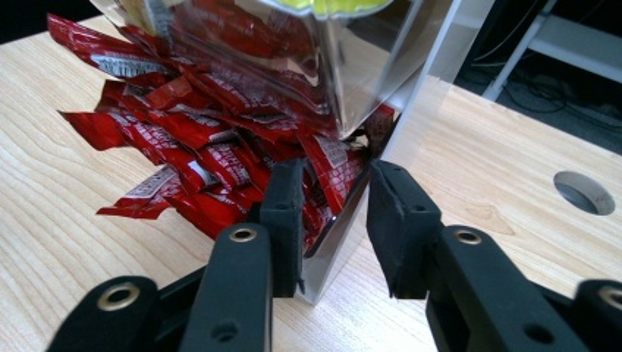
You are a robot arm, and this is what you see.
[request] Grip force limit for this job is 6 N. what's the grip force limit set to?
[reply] The grip force limit is 6 N.
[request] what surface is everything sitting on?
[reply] a light wood-grain tabletop
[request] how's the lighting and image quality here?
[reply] The table is brightly lit and fairly clear, with a dark area in the background.
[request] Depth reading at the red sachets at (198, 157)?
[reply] It's 127 millimeters away.
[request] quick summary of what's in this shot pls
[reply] A black two-finger gripper is reaching toward the edge of a clear plastic dispenser with a heap of shiny red packets in it and spilling out onto a table.
